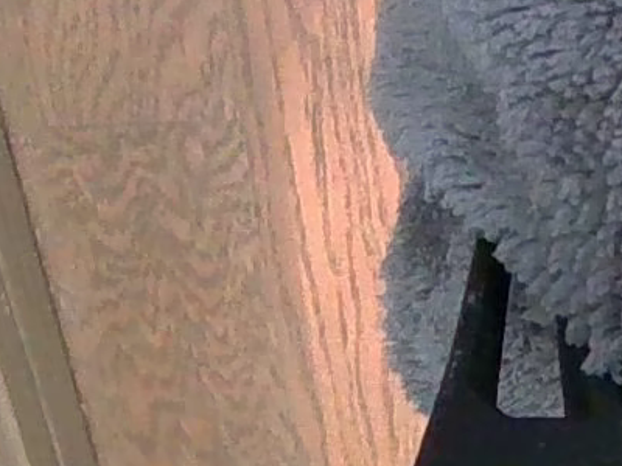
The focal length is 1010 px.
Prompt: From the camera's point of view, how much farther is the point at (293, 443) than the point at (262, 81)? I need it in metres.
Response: 0.115

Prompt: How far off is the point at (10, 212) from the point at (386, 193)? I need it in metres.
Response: 0.195

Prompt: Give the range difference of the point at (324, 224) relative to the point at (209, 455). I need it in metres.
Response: -0.097

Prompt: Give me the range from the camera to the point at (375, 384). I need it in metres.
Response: 0.597

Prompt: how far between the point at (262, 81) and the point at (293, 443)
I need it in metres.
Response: 0.232

